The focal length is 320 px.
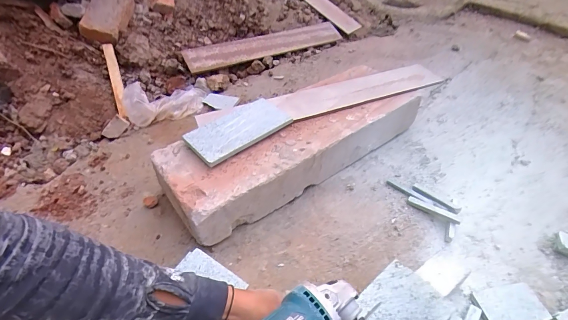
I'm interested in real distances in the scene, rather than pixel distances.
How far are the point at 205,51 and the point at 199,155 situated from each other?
594 millimetres

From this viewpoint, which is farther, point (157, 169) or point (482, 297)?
point (157, 169)

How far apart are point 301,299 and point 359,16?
135.8cm

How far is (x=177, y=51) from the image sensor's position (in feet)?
3.30

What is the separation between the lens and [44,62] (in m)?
0.83

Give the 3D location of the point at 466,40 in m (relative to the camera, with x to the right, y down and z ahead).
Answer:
(0.729, -0.477, 1.267)

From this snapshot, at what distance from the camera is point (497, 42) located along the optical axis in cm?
126.5

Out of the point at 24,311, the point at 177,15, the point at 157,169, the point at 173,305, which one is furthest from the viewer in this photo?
the point at 177,15

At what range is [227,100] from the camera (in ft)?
3.04

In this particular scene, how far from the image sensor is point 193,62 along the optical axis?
1.01 metres

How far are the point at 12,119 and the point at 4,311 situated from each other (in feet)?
2.25

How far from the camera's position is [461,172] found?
0.71 meters

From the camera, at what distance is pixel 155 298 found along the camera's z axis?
1.045 feet

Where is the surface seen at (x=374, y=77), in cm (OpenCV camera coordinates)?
(22.8, -20.9, 79.8)

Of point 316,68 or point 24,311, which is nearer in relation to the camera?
point 24,311

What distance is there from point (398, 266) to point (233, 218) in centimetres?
27.9

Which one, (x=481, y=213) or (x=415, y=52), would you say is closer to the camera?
(x=481, y=213)

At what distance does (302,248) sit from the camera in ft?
1.86

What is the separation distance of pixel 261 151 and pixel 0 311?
0.42 meters

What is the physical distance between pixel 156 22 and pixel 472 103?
1.01 m

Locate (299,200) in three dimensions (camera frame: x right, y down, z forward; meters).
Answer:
(0.032, 0.084, 0.650)

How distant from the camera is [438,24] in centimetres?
137.7

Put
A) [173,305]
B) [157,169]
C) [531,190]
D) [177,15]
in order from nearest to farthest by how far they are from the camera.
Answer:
[173,305], [157,169], [531,190], [177,15]
